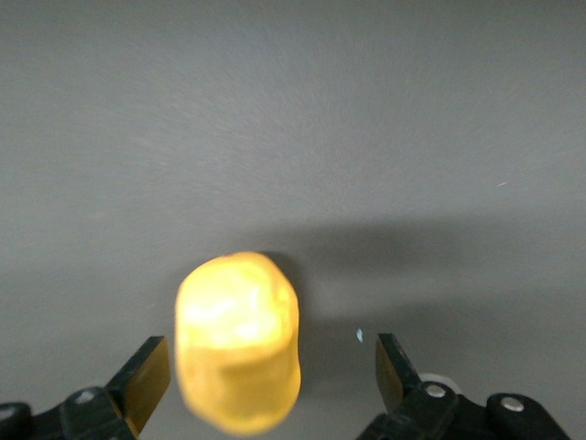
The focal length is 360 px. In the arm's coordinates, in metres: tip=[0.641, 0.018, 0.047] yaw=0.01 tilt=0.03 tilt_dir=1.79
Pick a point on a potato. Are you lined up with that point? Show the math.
Potato: at (238, 340)
Spot straight below the gripper: (273, 358)
Error right in the image ~ -0.014 m
Error up in the image ~ 0.011 m
Image right, in the arm's axes = (cos(yaw), sin(yaw)) = (cos(0.01), sin(0.01)) = (1.000, 0.010)
Image up, in the arm's axes = (-sin(yaw), cos(yaw)) = (-0.010, 1.000)
Move = error right * image right + error up * image up = -0.014 * (1.000, 0.010) + 0.011 * (-0.010, 1.000) = (-0.014, 0.011) m
Goal = tip + move = (0.641, 0.018) + (-0.014, 0.011) = (0.627, 0.029) m
Length of the move = sqrt((-0.014)**2 + 0.011**2) = 0.018 m
Lined up (within 0.02 m)? 0.018 < 0.02, so yes
